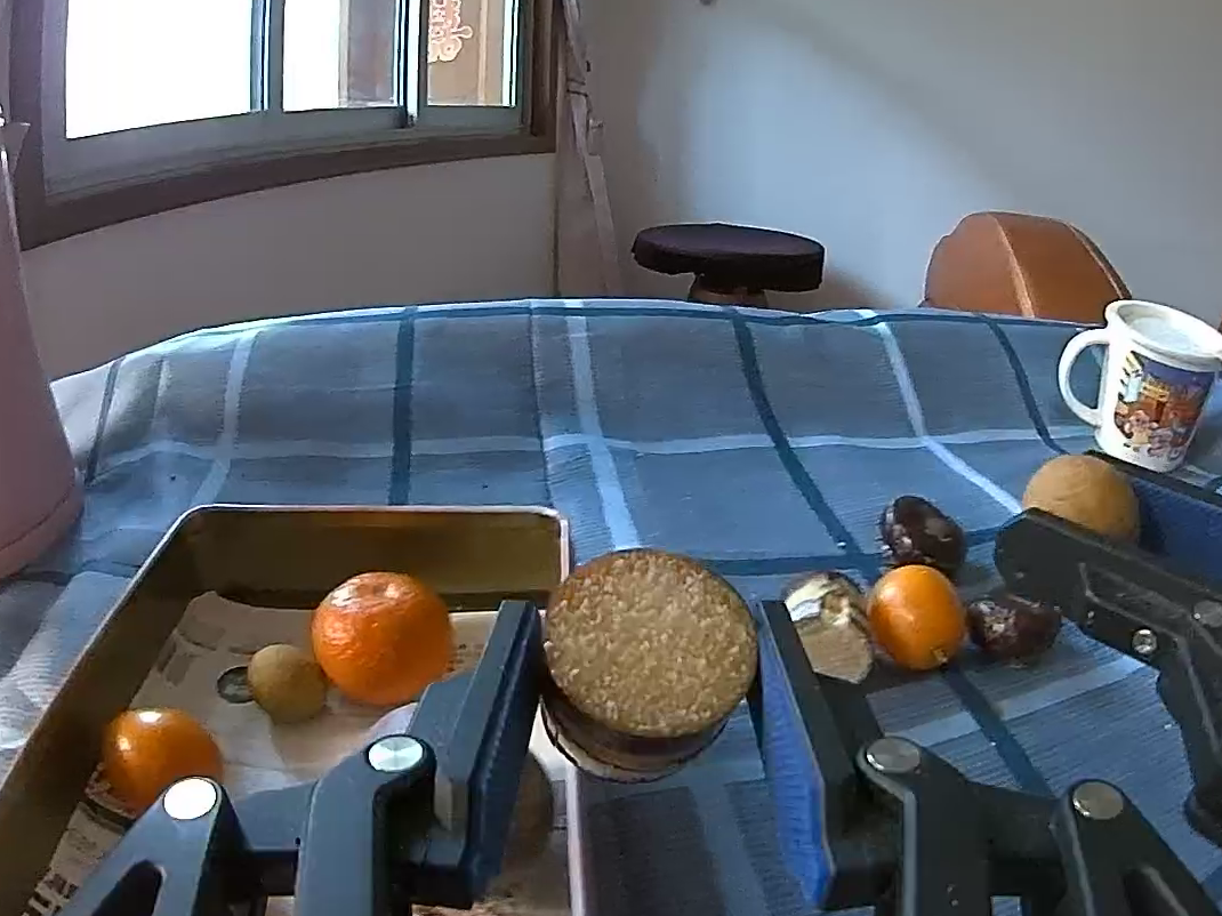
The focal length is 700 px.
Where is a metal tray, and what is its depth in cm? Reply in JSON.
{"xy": [368, 538], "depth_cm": 24.3}
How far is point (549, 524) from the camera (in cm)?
24.1
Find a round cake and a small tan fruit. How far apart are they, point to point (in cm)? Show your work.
Round cake: at (650, 658), depth ≈ 10.4 cm
Small tan fruit: at (288, 683), depth ≈ 19.2 cm
Offset in the image plane ≈ 11.9 cm
Depth offset = 19.2 - 10.4 = 8.8 cm
Total distance = sqrt(offset in the image plane^2 + depth offset^2) = sqrt(11.9^2 + 8.8^2) = 14.8 cm
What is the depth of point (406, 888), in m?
0.062
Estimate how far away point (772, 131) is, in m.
2.366
